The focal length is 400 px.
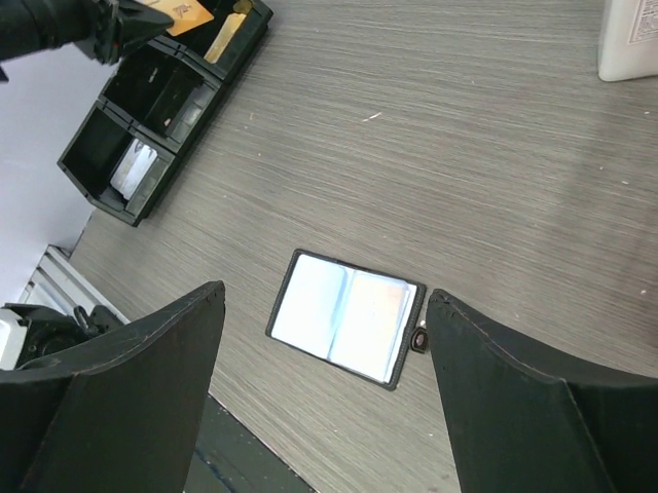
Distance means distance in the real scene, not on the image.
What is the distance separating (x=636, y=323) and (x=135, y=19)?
556 millimetres

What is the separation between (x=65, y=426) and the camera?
0.06 m

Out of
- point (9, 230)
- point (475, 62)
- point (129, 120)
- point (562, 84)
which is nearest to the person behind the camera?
point (562, 84)

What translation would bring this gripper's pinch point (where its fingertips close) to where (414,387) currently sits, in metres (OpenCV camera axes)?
(0.079, 0.110, 0.214)

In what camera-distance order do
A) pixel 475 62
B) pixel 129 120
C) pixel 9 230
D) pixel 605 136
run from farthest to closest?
pixel 9 230
pixel 129 120
pixel 475 62
pixel 605 136

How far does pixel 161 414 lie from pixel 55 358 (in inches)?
1.15

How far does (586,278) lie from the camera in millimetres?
322

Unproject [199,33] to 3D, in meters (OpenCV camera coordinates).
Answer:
(-0.214, -0.349, 0.655)

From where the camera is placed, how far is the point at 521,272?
13.62 inches

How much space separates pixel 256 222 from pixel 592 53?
1.274 ft

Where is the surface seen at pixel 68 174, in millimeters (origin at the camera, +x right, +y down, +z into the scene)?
(-392, -108, 596)

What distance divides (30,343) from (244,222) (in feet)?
0.86

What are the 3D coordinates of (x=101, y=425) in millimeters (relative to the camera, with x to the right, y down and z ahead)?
(-41, 32, 71)

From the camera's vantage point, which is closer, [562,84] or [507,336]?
[507,336]

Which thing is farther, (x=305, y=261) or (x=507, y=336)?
(x=305, y=261)

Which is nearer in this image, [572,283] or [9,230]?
[572,283]

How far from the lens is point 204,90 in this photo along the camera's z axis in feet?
1.85

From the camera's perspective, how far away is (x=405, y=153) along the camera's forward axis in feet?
1.41

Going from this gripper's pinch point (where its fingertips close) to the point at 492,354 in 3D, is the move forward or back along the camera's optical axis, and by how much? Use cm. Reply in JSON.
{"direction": "back", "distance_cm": 6.1}

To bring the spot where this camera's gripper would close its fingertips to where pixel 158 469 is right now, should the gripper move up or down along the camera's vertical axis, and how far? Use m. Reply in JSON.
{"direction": "down", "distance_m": 0.036}

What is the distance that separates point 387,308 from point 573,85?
0.27 m

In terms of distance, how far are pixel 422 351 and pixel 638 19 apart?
301 mm

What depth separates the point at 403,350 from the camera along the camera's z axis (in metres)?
0.37

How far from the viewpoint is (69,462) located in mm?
66

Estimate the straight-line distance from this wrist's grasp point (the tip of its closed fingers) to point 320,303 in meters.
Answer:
0.28

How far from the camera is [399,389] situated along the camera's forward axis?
36.9cm

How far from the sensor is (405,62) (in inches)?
18.10
